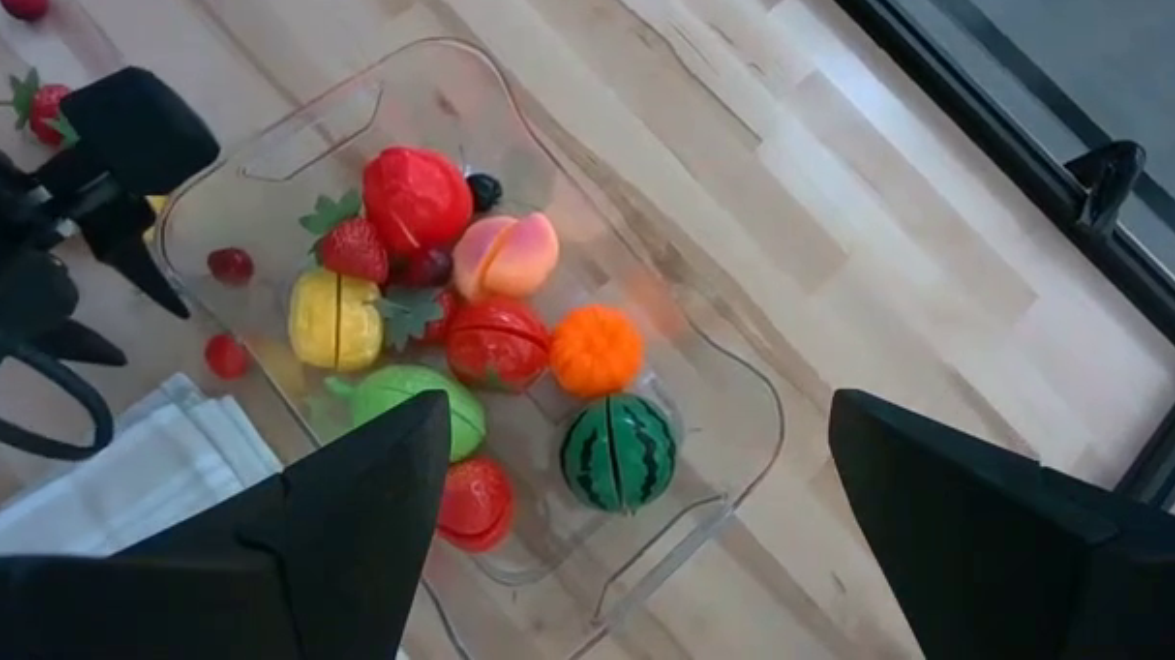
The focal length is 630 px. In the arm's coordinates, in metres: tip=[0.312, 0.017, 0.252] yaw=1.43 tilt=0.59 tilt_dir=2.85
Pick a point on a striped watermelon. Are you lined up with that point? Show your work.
Striped watermelon: pixel (618, 453)
Going straight down, the gripper lands at: (579, 442)
Offset right in the picture ≈ 0.019 m
Offset up in the picture ≈ -0.005 m
Picture right, in the arm's axes = (cos(yaw), sin(yaw)) = (cos(1.43), sin(1.43)) = (0.140, 0.990)
Picture up, in the arm's axes = (-sin(yaw), cos(yaw)) = (-0.990, 0.140)
Move = offset right × picture right + offset up × picture up = 0.019 × (0.140, 0.990) + (-0.005) × (-0.990, 0.140) = (0.008, 0.018) m
Goal = tip + move = (0.312, 0.017) + (0.008, 0.018) = (0.320, 0.035) m
Length of the move = √(0.008² + 0.018²) = 0.01970 m
Lined up (within 0.02 m)? 0.01970 < 0.02, so yes
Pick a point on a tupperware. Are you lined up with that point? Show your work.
Tupperware: pixel (728, 382)
Going straight down, the gripper lands at: (579, 442)
Offset right in the picture ≈ 0.096 m
Offset up in the picture ≈ 0.038 m
Picture right, in the arm's axes = (cos(yaw), sin(yaw)) = (cos(1.43), sin(1.43)) = (0.140, 0.990)
Picture up, in the arm's axes = (-sin(yaw), cos(yaw)) = (-0.990, 0.140)
Move = offset right × picture right + offset up × picture up = 0.096 × (0.140, 0.990) + 0.038 × (-0.990, 0.140) = (-0.024, 0.100) m
Goal = tip + move = (0.312, 0.017) + (-0.024, 0.100) = (0.288, 0.117) m
Length of the move = √((-0.024)² + 0.100²) = 0.103 m
Lined up (within 0.02 m)? 0.103 ≥ 0.02, so no
